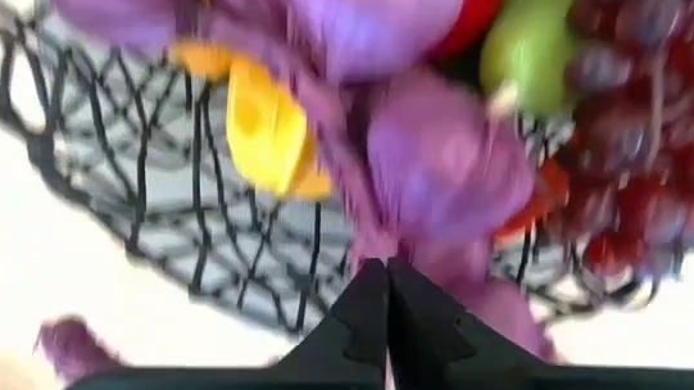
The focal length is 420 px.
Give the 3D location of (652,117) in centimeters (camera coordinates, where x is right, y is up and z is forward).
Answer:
(10.3, 2.6, 14.2)

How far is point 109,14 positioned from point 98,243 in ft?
0.57

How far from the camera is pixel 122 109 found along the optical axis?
0.605ft

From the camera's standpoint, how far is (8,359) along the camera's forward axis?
27.8 cm

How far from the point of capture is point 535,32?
0.16 meters

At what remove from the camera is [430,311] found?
2.80 inches

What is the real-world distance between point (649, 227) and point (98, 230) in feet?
0.92

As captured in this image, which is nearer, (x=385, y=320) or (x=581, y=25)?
(x=385, y=320)

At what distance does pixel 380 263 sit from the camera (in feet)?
0.31

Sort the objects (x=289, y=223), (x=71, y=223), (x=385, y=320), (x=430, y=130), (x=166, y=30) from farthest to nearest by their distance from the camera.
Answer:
(x=71, y=223) > (x=289, y=223) > (x=166, y=30) > (x=430, y=130) > (x=385, y=320)

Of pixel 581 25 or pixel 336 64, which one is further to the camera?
pixel 581 25

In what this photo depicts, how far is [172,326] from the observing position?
0.28m

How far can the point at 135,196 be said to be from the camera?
0.17 m

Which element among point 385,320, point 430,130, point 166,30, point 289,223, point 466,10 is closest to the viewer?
point 385,320

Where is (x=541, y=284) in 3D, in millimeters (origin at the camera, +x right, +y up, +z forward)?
(88, -40, 188)

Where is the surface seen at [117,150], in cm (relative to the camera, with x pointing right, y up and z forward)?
(-9.8, 1.9, 17.5)

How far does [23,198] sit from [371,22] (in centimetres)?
24.6

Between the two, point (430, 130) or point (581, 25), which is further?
point (581, 25)

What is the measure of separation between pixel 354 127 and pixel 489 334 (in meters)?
0.08

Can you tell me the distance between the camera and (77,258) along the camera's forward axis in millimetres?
258

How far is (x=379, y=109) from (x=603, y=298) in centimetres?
12.9

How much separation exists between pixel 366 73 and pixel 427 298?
75 mm

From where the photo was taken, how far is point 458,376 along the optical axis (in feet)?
0.16
